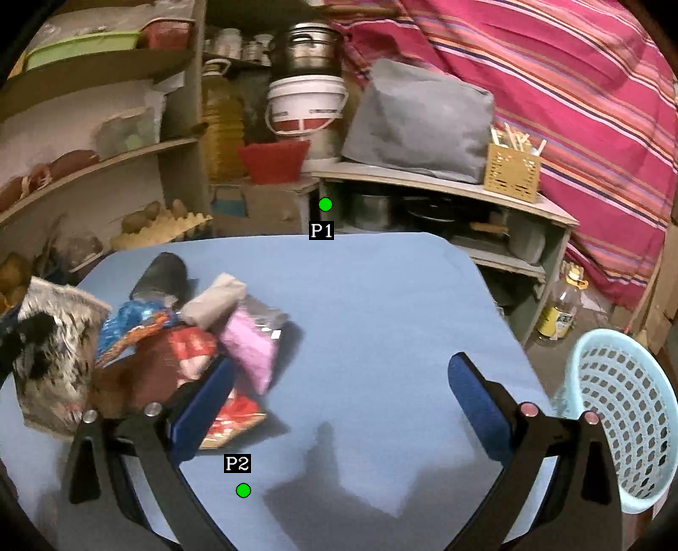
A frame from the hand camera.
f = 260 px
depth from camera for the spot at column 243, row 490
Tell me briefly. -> Somewhere near 12.1 centimetres.
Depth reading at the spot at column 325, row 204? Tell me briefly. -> About 75.6 centimetres from the camera.
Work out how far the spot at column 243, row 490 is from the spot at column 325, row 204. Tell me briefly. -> Best guess: 73.0 centimetres.
